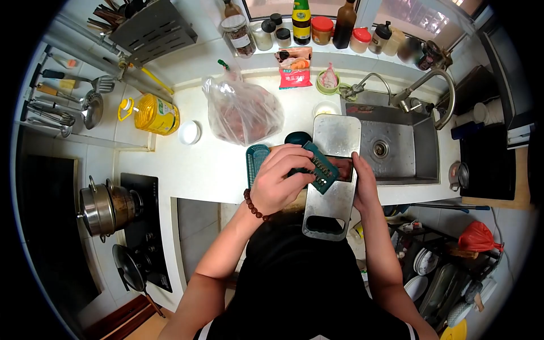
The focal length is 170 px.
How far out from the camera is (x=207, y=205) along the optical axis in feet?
3.335

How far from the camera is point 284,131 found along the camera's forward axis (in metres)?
0.709

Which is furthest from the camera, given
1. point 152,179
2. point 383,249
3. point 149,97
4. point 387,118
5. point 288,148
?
point 387,118

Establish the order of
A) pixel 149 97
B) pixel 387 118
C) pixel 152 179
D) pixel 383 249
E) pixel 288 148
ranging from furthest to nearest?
pixel 387 118
pixel 152 179
pixel 149 97
pixel 383 249
pixel 288 148

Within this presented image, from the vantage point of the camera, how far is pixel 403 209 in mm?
1155

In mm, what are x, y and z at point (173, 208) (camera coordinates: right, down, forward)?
(-548, 225, 798)

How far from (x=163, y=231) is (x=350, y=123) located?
3.339 ft

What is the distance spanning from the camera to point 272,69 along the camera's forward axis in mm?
680

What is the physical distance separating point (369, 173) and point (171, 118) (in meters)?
0.820

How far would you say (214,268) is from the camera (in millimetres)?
304

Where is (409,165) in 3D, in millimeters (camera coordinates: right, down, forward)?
(804, -7, 825)

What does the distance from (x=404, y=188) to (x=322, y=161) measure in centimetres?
60.9

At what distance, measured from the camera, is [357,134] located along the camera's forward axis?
34.6 cm

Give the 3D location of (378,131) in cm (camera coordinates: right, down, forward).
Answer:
(58.3, -19.7, 85.7)

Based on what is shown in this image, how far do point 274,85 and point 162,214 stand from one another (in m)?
0.885

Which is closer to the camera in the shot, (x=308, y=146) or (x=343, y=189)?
(x=308, y=146)

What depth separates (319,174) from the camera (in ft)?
0.961

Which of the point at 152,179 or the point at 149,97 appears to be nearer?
the point at 149,97

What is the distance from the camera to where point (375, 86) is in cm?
66.4

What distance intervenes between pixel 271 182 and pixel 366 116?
1.016 m

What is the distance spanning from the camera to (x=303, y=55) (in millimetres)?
558

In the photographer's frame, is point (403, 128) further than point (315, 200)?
Yes

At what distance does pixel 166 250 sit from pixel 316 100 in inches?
44.42
